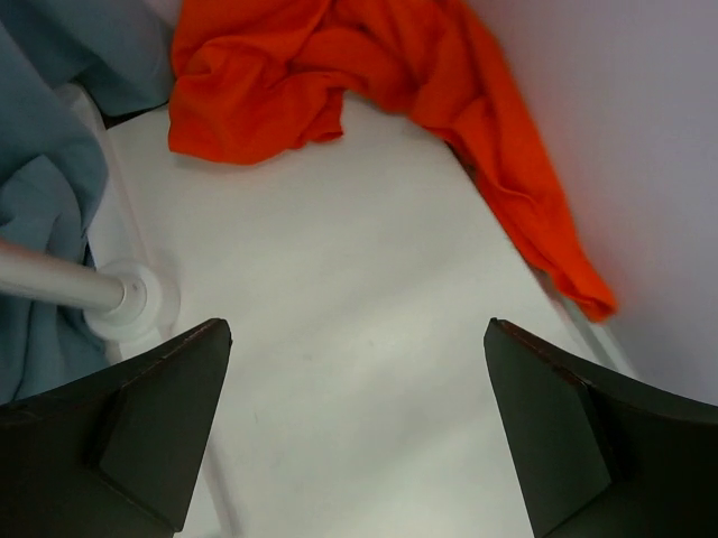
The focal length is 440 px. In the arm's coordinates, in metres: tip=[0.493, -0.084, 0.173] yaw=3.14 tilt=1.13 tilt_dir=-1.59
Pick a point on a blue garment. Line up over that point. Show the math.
Blue garment: pixel (45, 191)
Where the gripper would land: (351, 362)
Error right in the image ≈ -0.195 m
Error up in the image ≈ 0.103 m
Image right, in the arm's axes = (cos(yaw), sin(yaw)) = (cos(3.14), sin(3.14)) = (-1.000, 0.002)
Image up, in the arm's axes = (-sin(yaw), cos(yaw)) = (-0.002, -1.000)
Move = error right * image right + error up * image up = -0.195 * (-1.000, 0.002) + 0.103 * (-0.002, -1.000) = (0.195, -0.103) m
Target = tip + move = (0.493, -0.084) + (0.195, -0.103) = (0.688, -0.187) m
Distance to move = sqrt(0.195^2 + (-0.103)^2) = 0.221 m
Lined up before the move (within 0.02 m)? 0.221 >= 0.02, so no
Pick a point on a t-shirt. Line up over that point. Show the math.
T-shirt: pixel (338, 79)
Where the gripper would land: (351, 362)
Error right in the image ≈ -0.009 m
Error up in the image ≈ 0.213 m
Image right, in the arm's axes = (cos(yaw), sin(yaw)) = (cos(3.14), sin(3.14)) = (-1.000, 0.002)
Image up, in the arm's axes = (-sin(yaw), cos(yaw)) = (-0.002, -1.000)
Move = error right * image right + error up * image up = -0.009 * (-1.000, 0.002) + 0.213 * (-0.002, -1.000) = (0.009, -0.213) m
Target = tip + move = (0.493, -0.084) + (0.009, -0.213) = (0.502, -0.297) m
Distance to move = sqrt(0.009^2 + (-0.213)^2) = 0.213 m
Lined up before the move (within 0.02 m)? 0.213 >= 0.02, so no
